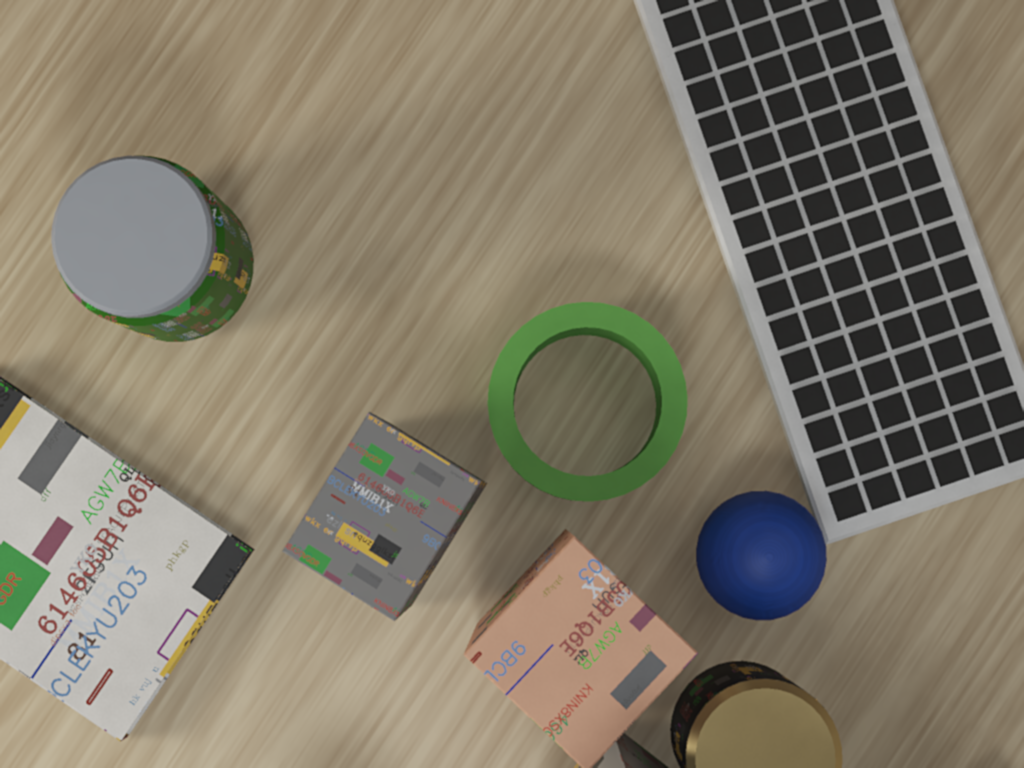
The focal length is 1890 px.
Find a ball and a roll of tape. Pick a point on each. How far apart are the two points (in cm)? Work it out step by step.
Ball: pixel (761, 555), depth ≈ 94.0 cm
Roll of tape: pixel (619, 333), depth ≈ 96.6 cm
Gap across the image ≈ 13.1 cm
Depth gap = 96.6 − 94.0 = 2.6 cm
Total distance = √(gap across the image² + depth gap²) = √(13.1² + 2.6²) = 13.4 cm
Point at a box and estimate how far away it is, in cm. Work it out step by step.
Location: (577, 650)
Opposite edges: (521, 708), (631, 591)
Span in pixels = √((631 − 521)² + (708 − 591)²) = 161 px
Actual span ≈ 6.8 cm
Depth = focal length × actual span / span in pixels = 1890 × 6.8 / 161 = 79.8 cm
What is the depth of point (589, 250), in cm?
101.7
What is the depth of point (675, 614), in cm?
100.5
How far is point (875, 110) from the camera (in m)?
1.003
